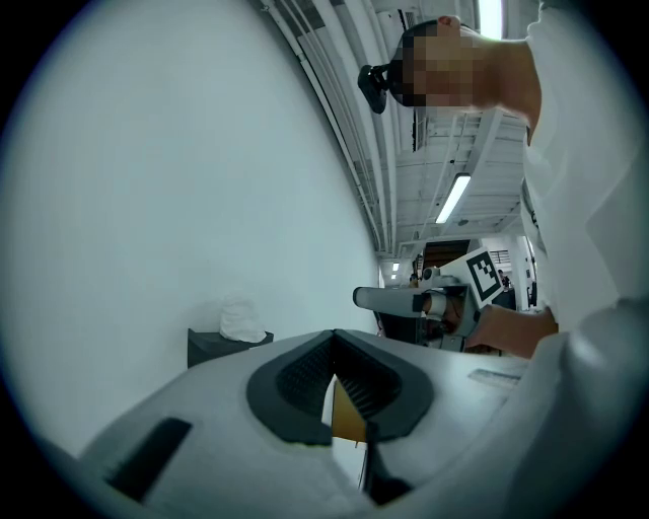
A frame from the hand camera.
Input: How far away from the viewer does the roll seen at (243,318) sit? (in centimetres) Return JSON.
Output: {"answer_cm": 26.0}
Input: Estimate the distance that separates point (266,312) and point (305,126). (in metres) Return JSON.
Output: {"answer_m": 1.009}
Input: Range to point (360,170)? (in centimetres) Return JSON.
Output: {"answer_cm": 167.6}
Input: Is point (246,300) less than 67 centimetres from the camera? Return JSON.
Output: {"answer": true}
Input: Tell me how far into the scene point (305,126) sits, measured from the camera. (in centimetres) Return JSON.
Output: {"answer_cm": 74.0}
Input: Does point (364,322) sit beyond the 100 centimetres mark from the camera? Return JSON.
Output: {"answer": true}
